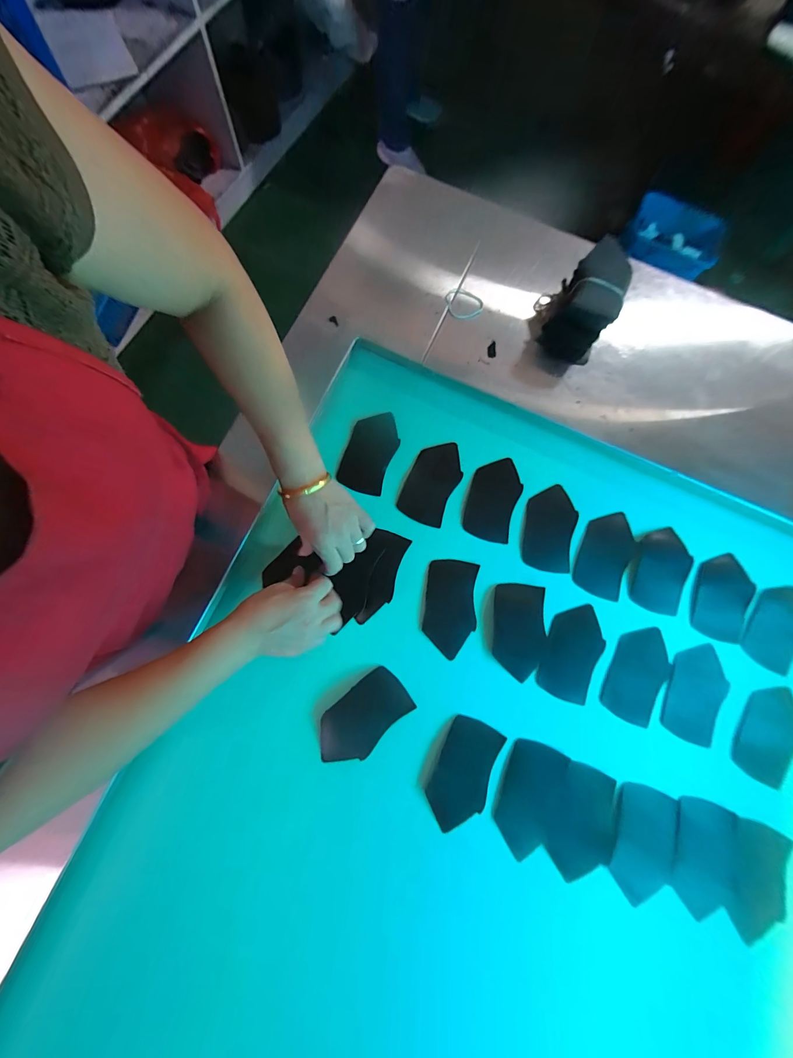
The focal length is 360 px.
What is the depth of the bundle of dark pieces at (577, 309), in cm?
54.4
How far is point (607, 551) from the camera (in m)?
0.529
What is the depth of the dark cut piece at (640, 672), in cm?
49.5
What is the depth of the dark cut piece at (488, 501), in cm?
53.6
